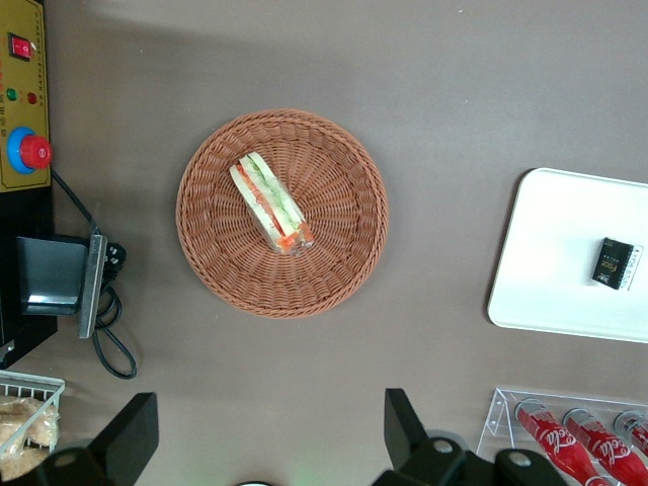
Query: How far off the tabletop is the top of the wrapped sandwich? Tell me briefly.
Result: It reaches 13.0 centimetres.
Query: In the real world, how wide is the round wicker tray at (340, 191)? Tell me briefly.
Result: It's about 29.1 centimetres across.
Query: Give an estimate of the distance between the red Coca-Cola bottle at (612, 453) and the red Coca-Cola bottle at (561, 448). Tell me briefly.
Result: Somewhere around 7.9 centimetres.
